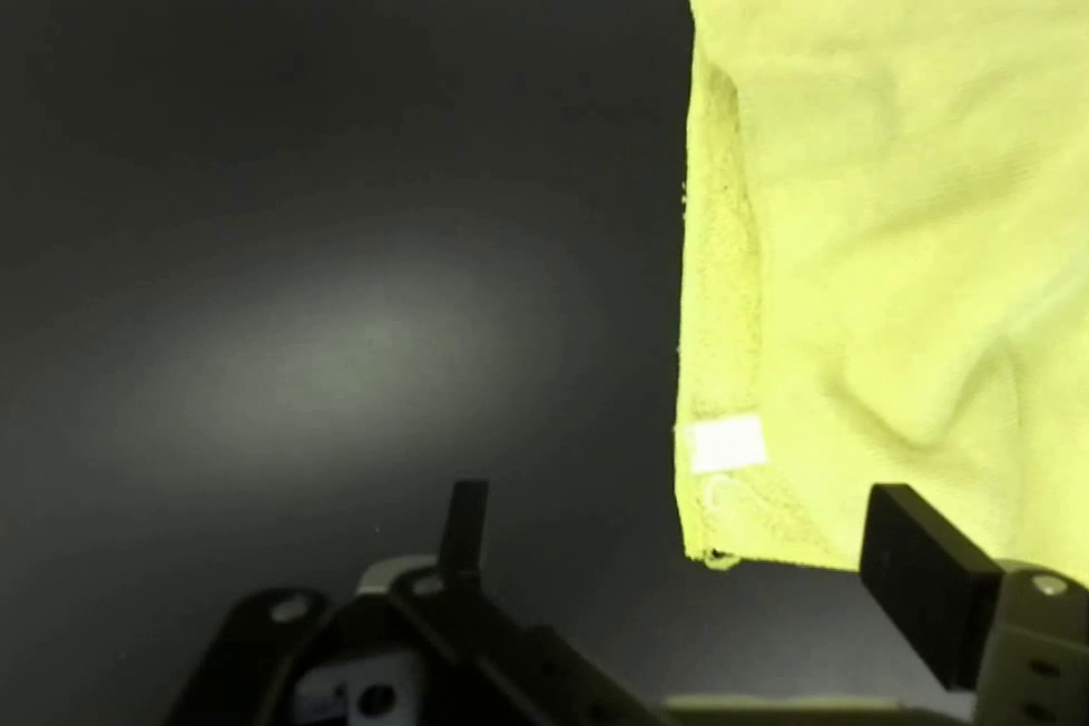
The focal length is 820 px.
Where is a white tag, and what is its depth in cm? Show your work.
Position in the image: (727, 444)
Edge pixels: (688, 450), (763, 438)
Size in the image = √((763 − 688)² + (450 − 438)²) = 76 px
Real size ≈ 2.8 cm
Distance from the camera = focal length × real size / size in the image = 820 × 2.8 / 76 = 30.2 cm
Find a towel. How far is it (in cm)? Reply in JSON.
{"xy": [1039, 223], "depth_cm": 24.9}
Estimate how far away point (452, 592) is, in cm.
11.7
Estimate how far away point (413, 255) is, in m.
0.345
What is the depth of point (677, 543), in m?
0.322
